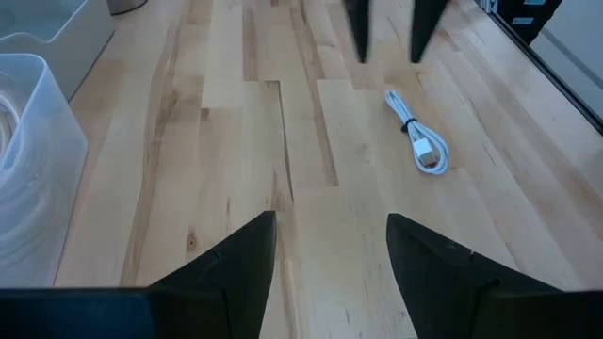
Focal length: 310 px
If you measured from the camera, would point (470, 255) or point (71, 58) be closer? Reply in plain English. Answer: I'd say point (470, 255).
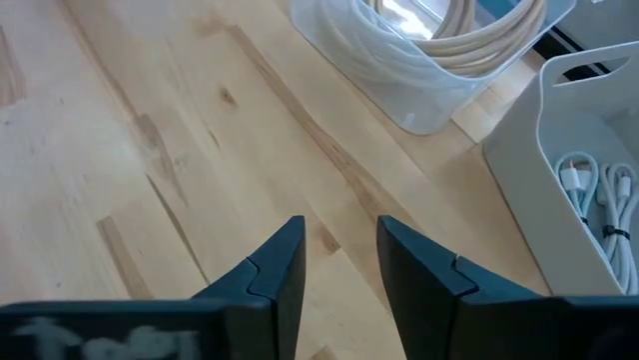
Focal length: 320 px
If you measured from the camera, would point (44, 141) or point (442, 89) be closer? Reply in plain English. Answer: I'd say point (442, 89).
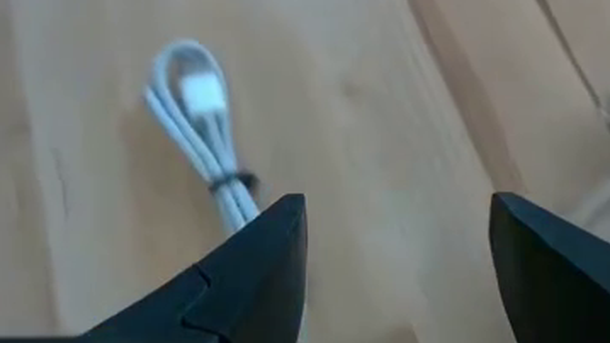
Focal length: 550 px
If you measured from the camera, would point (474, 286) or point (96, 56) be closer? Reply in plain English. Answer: I'd say point (474, 286).
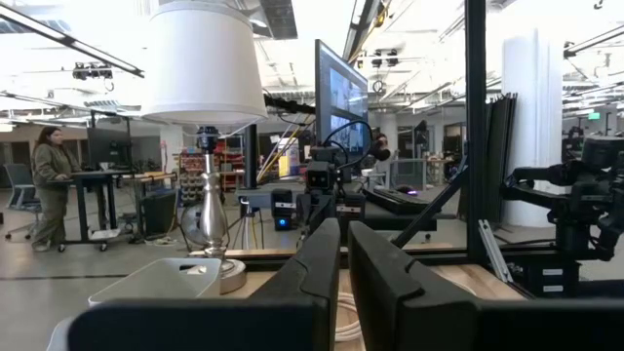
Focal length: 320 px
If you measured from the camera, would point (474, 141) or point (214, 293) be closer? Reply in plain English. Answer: I'd say point (214, 293).
